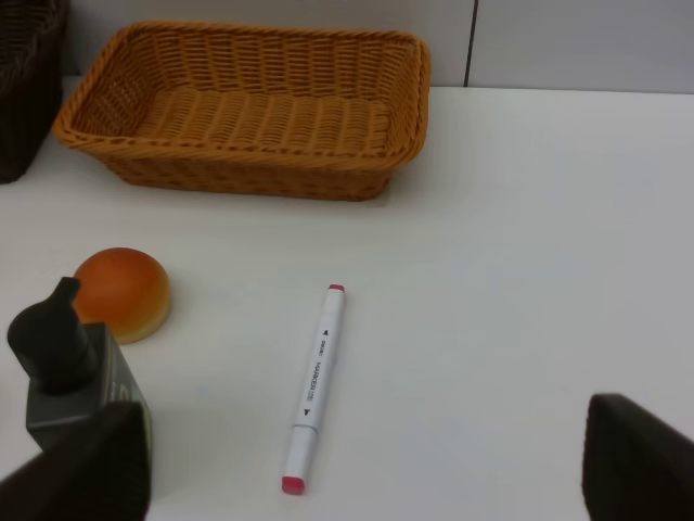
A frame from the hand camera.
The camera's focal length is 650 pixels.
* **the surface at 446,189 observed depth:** 56.5 cm.
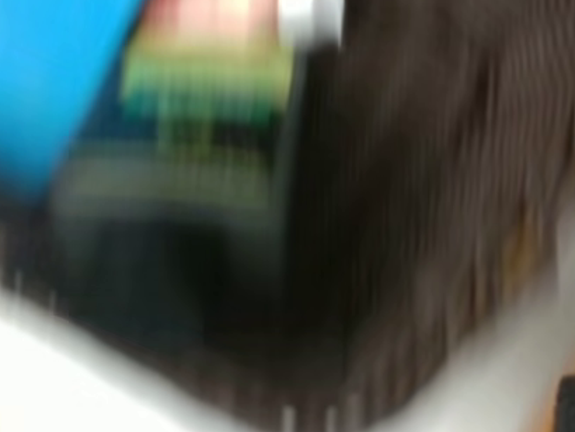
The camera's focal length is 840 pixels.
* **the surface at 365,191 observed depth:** 32.3 cm.
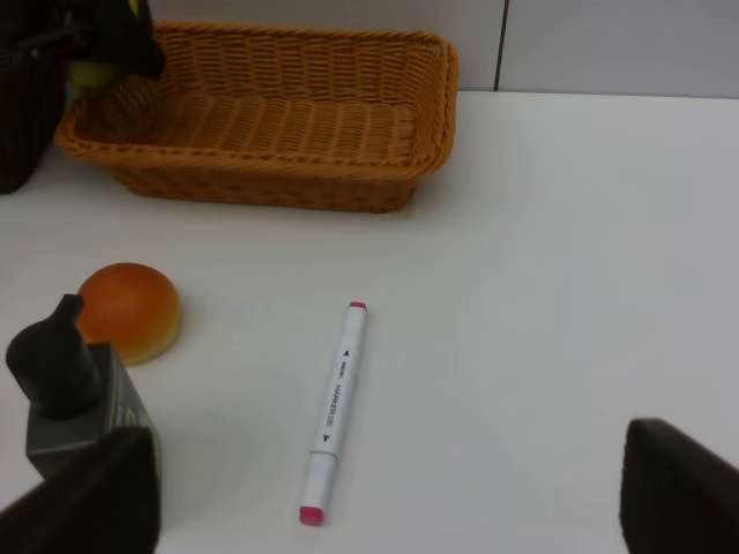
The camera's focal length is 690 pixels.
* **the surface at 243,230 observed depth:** 54.7 cm.
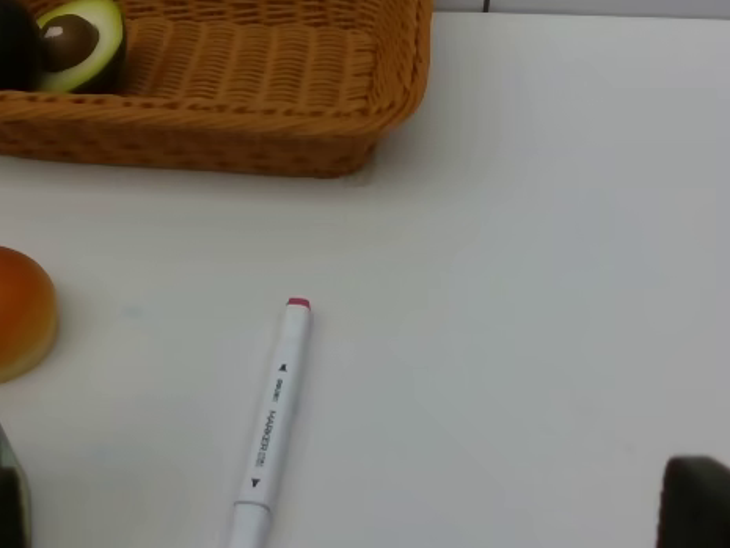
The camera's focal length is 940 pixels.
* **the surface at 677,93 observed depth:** 61.2 cm.
